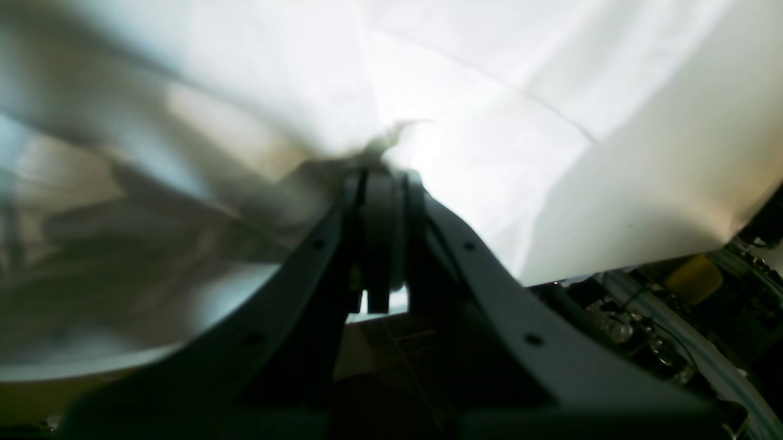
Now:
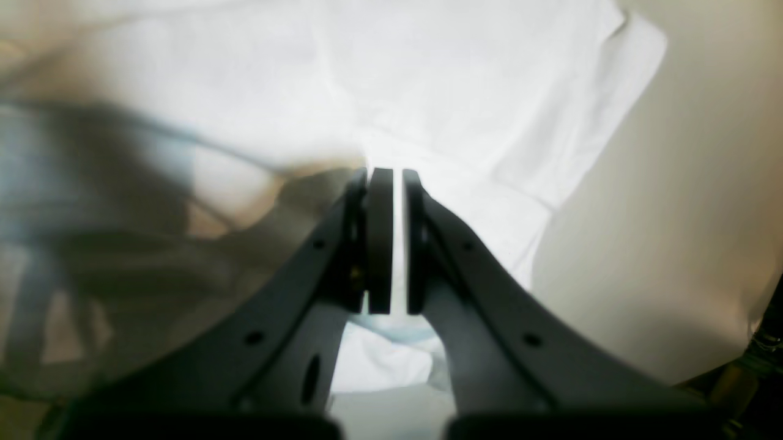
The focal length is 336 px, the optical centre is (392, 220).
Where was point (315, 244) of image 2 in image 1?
on the gripper
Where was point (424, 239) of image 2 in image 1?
on the gripper
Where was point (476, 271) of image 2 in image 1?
on the gripper
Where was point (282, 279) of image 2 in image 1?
on the gripper
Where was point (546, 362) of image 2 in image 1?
on the gripper
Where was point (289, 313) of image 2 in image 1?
on the gripper
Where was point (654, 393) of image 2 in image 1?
on the gripper
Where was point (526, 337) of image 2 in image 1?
on the gripper
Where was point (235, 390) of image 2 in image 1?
on the gripper
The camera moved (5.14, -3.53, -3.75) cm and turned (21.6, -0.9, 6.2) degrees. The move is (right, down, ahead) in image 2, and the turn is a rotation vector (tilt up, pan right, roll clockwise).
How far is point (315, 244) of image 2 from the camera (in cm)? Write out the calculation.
In image 1: it moves with the camera, so can't triangulate
Depth ≈ 8.5 cm
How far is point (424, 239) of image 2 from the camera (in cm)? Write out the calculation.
In image 1: it moves with the camera, so can't triangulate
Depth ≈ 9.1 cm
